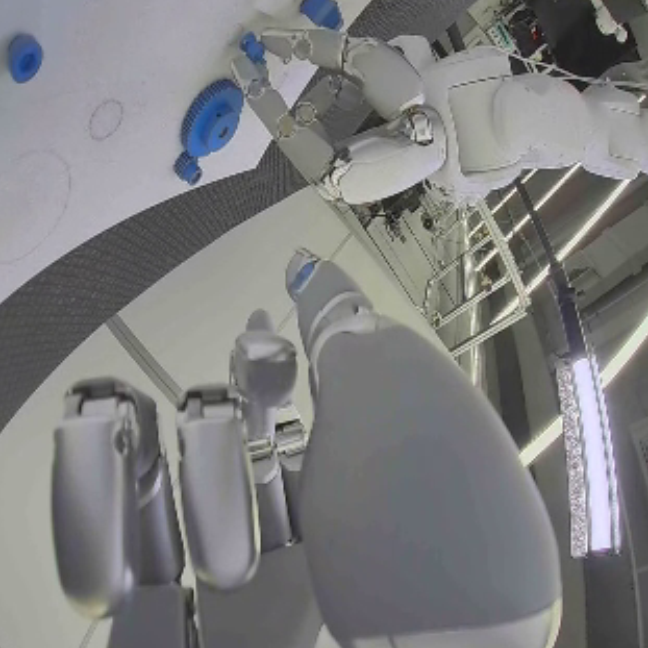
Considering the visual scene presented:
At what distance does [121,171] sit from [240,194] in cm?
25.6

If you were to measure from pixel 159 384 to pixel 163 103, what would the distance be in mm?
958

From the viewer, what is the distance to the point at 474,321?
2.56 m

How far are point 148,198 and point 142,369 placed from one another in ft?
2.86

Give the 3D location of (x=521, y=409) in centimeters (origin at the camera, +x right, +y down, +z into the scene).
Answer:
(179.9, 57.6, 209.5)

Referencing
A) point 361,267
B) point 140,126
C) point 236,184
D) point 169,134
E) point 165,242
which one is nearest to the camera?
point 140,126

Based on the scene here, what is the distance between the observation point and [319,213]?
1290mm

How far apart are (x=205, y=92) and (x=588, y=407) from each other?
0.83 m

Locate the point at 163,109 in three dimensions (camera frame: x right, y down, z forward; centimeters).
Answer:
(-11.4, -12.5, 16.4)

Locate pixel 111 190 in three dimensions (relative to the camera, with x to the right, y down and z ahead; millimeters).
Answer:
(-159, -85, 172)

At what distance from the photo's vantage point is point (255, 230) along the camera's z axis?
117.1 cm

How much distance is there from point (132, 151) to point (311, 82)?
22.9cm

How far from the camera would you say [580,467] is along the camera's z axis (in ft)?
1.42

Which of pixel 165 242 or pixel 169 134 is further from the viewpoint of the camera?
pixel 165 242

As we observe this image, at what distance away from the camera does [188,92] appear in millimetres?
173

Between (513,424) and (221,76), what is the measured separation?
2.73 metres

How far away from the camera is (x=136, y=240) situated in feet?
0.82

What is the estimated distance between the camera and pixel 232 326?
108.0 cm

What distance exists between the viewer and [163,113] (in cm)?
16.7

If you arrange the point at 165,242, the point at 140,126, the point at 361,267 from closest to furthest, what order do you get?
the point at 140,126
the point at 165,242
the point at 361,267

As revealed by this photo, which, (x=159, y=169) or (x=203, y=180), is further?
(x=203, y=180)

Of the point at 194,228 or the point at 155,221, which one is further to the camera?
the point at 194,228

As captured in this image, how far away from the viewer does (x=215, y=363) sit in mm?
1036
